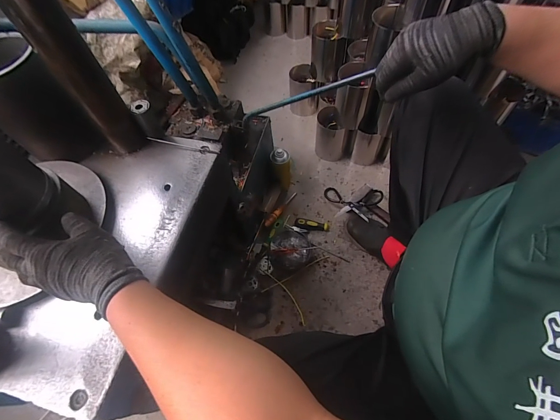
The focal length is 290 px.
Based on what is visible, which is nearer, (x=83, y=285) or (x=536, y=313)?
(x=536, y=313)

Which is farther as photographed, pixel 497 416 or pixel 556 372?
pixel 497 416

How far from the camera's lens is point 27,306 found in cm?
42.3

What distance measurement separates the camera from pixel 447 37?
1.163 ft

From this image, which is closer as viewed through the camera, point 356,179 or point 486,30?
point 486,30

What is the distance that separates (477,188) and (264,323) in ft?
1.983

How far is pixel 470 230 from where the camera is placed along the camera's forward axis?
13.14 inches

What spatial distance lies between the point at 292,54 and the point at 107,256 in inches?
55.86

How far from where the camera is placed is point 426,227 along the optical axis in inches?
16.65

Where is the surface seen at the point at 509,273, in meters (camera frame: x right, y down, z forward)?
(0.205, 0.057, 0.257)

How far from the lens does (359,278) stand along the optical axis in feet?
2.791

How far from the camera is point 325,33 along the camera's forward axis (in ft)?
3.349

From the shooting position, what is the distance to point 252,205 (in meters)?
0.757

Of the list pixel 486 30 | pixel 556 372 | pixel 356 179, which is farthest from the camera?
pixel 356 179

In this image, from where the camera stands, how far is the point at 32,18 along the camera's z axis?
0.358 meters

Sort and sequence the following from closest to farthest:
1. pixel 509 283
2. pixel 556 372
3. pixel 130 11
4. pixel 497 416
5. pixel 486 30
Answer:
pixel 556 372
pixel 497 416
pixel 509 283
pixel 486 30
pixel 130 11

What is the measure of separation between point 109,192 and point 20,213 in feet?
0.494

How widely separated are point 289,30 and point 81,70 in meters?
1.381

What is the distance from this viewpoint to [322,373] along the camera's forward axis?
33.0 centimetres

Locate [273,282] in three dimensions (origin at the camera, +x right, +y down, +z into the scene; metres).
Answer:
(-0.019, 0.217, 0.855)

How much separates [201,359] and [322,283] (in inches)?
24.53

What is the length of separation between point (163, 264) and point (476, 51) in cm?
52.2

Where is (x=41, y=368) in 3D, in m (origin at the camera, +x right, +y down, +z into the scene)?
(-0.318, 0.211, 0.382)
